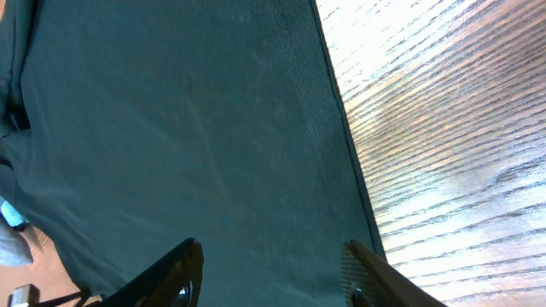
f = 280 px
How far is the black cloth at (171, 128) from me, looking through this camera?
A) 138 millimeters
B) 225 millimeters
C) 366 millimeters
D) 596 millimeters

B)

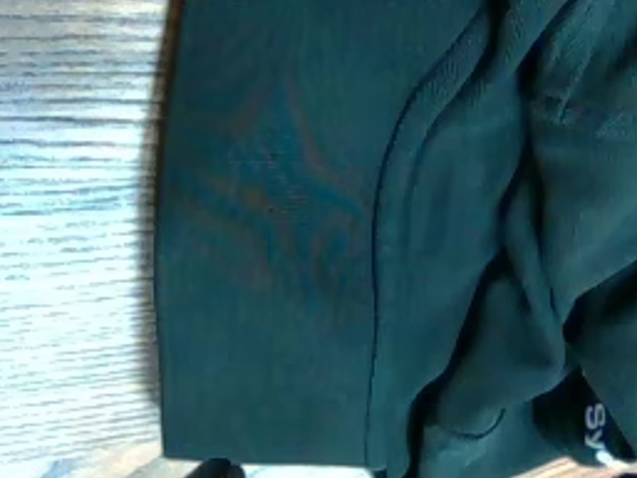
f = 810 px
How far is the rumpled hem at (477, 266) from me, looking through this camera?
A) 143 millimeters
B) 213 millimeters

B)

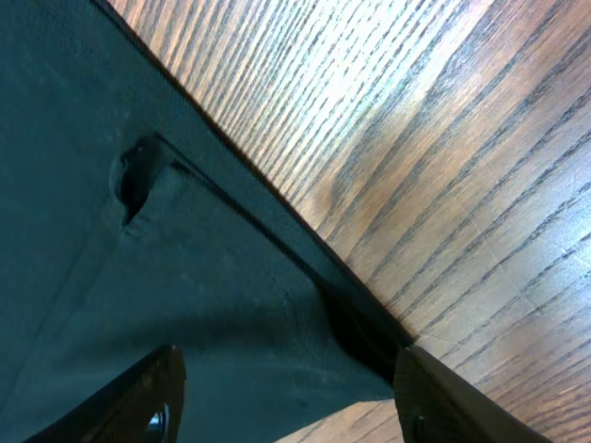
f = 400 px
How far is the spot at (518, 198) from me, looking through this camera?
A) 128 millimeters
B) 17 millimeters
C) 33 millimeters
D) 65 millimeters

A)

